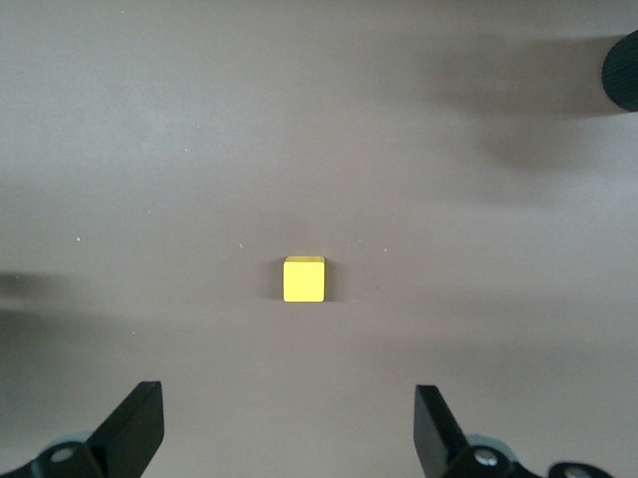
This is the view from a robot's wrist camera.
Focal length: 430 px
Ignore everything else; how wide is the small bright yellow cube, in cm?
4.9 centimetres
Tell me how far into the scene the small bright yellow cube sits, measured from the camera. I need it in cm.
52.8 centimetres
